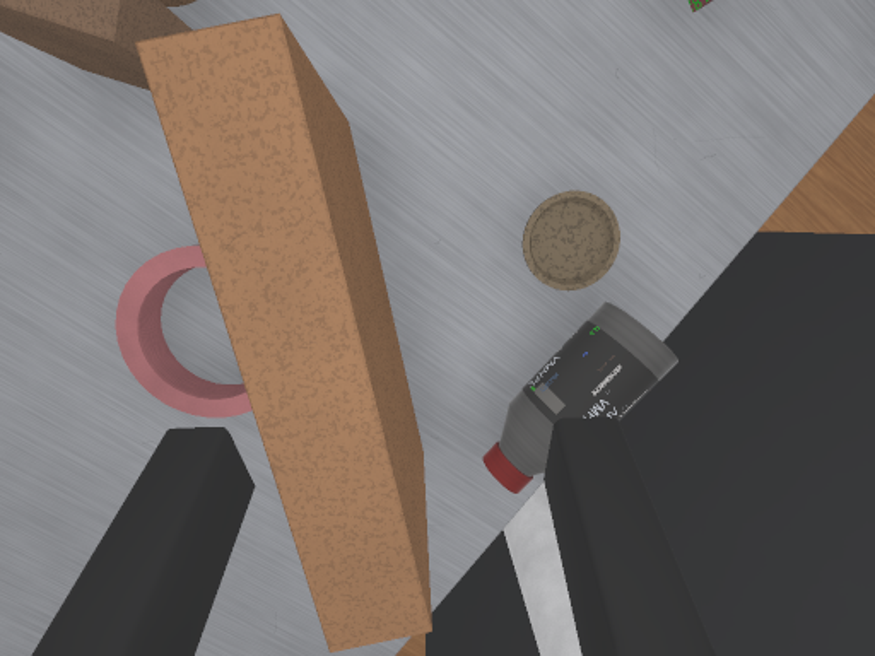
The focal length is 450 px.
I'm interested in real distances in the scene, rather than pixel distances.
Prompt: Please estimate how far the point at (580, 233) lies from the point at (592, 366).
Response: 8.2 cm

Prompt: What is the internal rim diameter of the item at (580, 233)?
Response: 5.0 cm

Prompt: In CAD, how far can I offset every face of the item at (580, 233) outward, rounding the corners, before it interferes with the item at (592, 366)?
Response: 1.3 cm

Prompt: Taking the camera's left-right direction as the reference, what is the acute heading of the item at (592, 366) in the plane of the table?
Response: 49°

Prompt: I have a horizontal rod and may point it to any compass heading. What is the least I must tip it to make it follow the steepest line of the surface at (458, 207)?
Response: 0°

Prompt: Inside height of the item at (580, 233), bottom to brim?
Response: 0.7 cm

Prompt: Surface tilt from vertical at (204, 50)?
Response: 90°

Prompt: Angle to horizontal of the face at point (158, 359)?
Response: 89°

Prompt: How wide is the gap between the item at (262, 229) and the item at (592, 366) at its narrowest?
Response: 3.6 cm

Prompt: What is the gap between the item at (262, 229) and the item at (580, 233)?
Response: 8.4 cm

